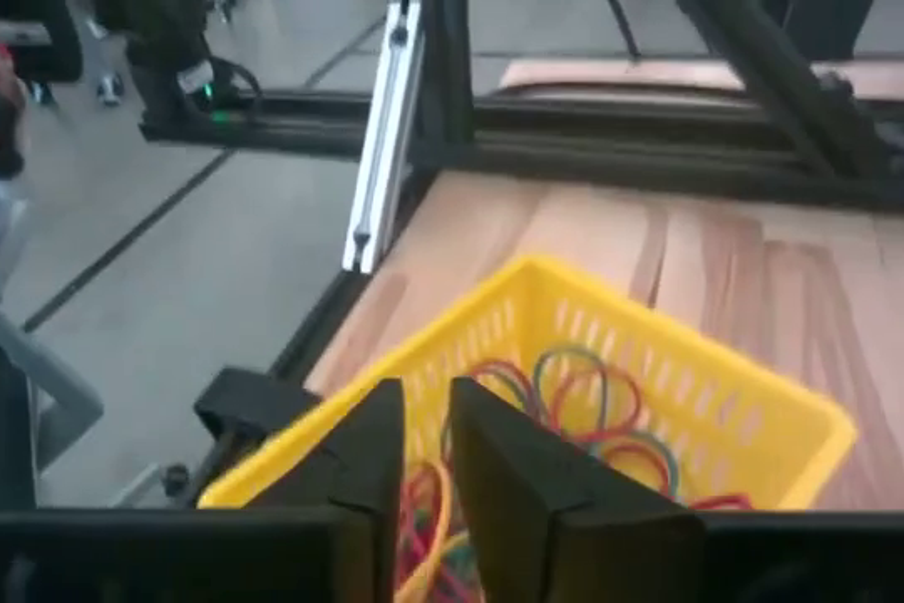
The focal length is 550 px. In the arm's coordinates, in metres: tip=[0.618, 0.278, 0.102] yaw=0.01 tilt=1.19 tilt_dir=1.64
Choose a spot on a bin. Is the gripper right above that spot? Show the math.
Bin: pixel (708, 377)
Going straight down, the gripper lands at: (450, 585)
Gap right in the image ≈ 0.085 m
Gap up in the image ≈ 0.041 m
Image right, in the arm's axes = (cos(yaw), sin(yaw)) = (cos(0.01), sin(0.01)) = (1.000, 0.010)
Image up, in the arm's axes = (-sin(yaw), cos(yaw)) = (-0.010, 1.000)
Move = gap right * image right + gap up * image up = 0.085 * (1.000, 0.010) + 0.041 * (-0.010, 1.000) = (0.085, 0.042) m
Goal = tip + move = (0.618, 0.278) + (0.085, 0.042) = (0.703, 0.320) m
Distance to move = sqrt(0.085^2 + 0.042^2) = 0.095 m
Lined up (within 0.02 m)? 0.095 >= 0.02, so no
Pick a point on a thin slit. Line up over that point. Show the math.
Thin slit: pixel (419, 453)
Going straight down, the gripper lands at: (450, 585)
Gap right in the image ≈ -0.007 m
Gap up in the image ≈ 0.045 m
Image right, in the arm's axes = (cos(yaw), sin(yaw)) = (cos(0.01), sin(0.01)) = (1.000, 0.010)
Image up, in the arm's axes = (-sin(yaw), cos(yaw)) = (-0.010, 1.000)
Move = gap right * image right + gap up * image up = -0.007 * (1.000, 0.010) + 0.045 * (-0.010, 1.000) = (-0.007, 0.045) m
Goal = tip + move = (0.618, 0.278) + (-0.007, 0.045) = (0.611, 0.323) m
Distance to move = sqrt((-0.007)^2 + 0.045^2) = 0.046 m
Lined up before the move (within 0.02 m)? 0.046 >= 0.02, so no
